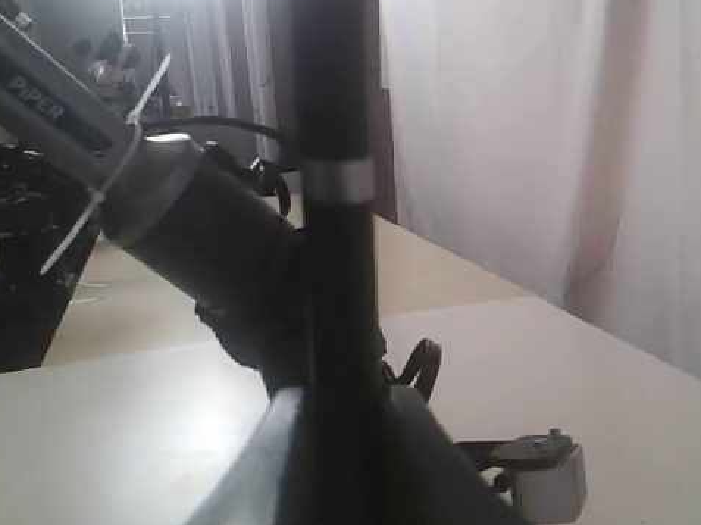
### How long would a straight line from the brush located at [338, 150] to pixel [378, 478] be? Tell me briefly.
roughly 4.7 centimeters

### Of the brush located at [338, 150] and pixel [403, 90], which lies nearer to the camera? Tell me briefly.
The brush located at [338, 150], by the look of it.

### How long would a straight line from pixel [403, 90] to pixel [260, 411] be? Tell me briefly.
Approximately 151.0 centimeters.

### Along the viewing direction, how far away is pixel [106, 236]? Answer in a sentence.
Its depth is about 34.3 centimeters.

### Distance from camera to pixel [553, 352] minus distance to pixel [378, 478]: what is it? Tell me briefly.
74.2 centimeters behind.

